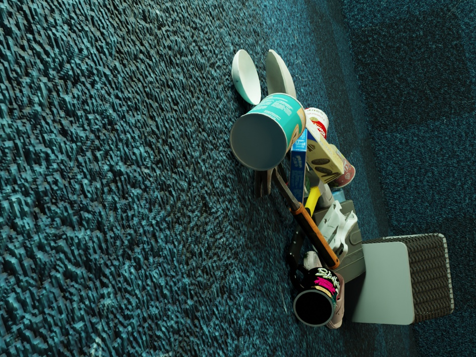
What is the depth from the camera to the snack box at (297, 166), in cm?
99.4
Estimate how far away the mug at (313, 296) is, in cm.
94.7
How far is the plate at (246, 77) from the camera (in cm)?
86.6
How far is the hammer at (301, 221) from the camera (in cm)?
93.7
